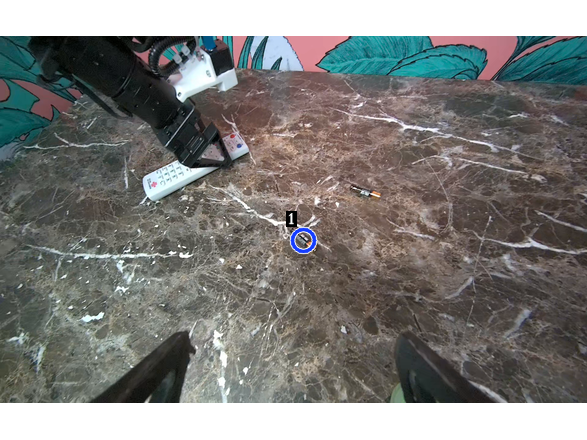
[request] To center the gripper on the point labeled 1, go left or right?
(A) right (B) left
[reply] (A) right
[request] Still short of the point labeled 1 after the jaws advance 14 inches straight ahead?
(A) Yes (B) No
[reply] (B) No
